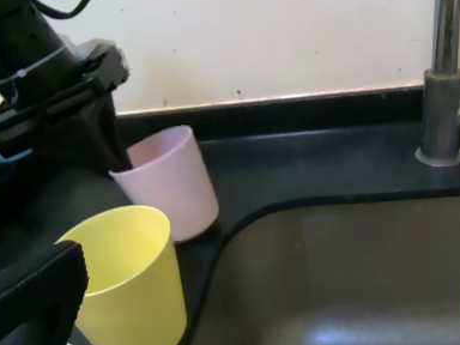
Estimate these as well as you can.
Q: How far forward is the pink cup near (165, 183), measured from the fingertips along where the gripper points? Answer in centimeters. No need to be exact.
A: 16
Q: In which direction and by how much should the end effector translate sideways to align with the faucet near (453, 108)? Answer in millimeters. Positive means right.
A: 152
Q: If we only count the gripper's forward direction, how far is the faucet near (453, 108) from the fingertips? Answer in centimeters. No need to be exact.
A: 27
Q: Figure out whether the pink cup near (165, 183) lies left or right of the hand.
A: left
